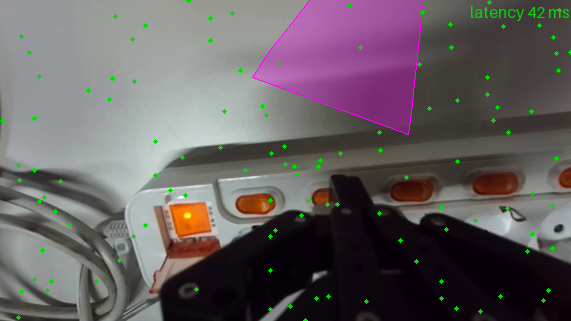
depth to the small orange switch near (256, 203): 18.2 cm
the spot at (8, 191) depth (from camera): 21.5 cm
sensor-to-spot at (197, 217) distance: 18.9 cm
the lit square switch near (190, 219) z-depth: 19.0 cm
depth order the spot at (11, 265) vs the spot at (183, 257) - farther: The spot at (11, 265)
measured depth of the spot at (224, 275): 9.1 cm
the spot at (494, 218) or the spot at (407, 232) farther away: The spot at (494, 218)
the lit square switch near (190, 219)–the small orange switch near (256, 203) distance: 4.0 cm
